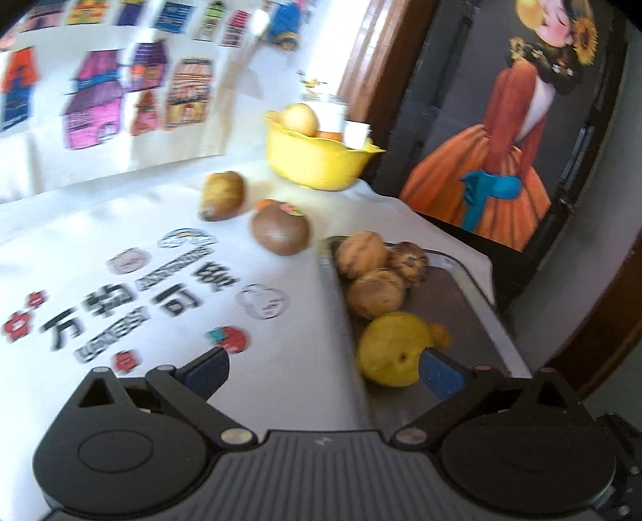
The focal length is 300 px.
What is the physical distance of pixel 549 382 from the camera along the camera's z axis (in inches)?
2.95

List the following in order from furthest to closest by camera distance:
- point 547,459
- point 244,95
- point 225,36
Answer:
point 244,95, point 225,36, point 547,459

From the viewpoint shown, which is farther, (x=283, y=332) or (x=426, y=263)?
(x=426, y=263)

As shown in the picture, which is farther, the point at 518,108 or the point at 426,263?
the point at 518,108

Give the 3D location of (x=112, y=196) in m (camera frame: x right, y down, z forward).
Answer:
(-0.265, -0.103, 0.296)

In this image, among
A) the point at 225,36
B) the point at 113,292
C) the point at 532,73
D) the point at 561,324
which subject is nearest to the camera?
the point at 113,292

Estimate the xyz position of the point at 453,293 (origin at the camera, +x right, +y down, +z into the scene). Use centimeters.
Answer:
(16.1, 1.9, 34.4)

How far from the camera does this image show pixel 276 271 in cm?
28.7

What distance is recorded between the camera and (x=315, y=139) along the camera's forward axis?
39.4 centimetres

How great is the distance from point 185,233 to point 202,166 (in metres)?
0.188

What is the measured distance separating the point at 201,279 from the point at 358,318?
0.144 metres

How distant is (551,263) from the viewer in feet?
3.854

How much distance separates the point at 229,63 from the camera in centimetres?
33.5

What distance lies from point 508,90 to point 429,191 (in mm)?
432

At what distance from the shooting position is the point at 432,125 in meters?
0.710

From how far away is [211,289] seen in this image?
23.9cm

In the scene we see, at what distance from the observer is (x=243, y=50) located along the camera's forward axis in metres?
0.340

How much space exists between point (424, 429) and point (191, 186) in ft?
1.357

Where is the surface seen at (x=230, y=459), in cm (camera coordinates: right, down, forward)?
(-1.8, 3.5, 4.8)

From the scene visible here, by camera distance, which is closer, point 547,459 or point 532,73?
point 547,459

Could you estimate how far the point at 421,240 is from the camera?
0.468 metres

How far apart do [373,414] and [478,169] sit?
2.841 feet

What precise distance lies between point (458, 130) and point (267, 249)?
28.38 inches
